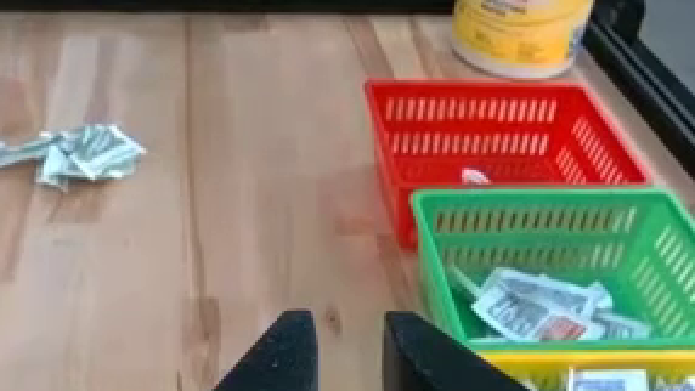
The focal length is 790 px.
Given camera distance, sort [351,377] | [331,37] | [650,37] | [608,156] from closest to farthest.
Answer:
[351,377] → [608,156] → [331,37] → [650,37]

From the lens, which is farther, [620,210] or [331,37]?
[331,37]

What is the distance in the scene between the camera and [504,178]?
549 millimetres

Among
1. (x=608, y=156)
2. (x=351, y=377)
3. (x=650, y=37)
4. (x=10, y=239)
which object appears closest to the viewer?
(x=351, y=377)

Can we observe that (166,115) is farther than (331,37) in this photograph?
No

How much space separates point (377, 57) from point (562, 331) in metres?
0.331

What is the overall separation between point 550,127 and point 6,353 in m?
0.376

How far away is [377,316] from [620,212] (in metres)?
0.151

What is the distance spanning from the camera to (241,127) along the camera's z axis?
56.4 cm

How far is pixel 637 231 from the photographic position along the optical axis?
0.465 metres

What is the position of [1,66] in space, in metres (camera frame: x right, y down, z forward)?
(-0.265, -0.099, 0.592)

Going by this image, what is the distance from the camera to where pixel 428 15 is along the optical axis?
74.0cm

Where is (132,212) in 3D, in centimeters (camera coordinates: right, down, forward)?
(-13.2, 1.1, 47.8)

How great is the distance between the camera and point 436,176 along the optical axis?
0.540 meters

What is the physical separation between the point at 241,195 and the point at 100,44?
0.220m

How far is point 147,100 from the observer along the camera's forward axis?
1.897ft

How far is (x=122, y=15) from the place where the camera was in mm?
678

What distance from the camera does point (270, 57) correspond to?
0.648 m

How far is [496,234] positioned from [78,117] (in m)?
0.301

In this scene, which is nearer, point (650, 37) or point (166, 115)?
point (166, 115)

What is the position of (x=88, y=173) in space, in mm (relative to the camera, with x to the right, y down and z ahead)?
(-164, -14, 492)

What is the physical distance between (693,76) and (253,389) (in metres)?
2.898

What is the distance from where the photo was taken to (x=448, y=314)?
0.367m
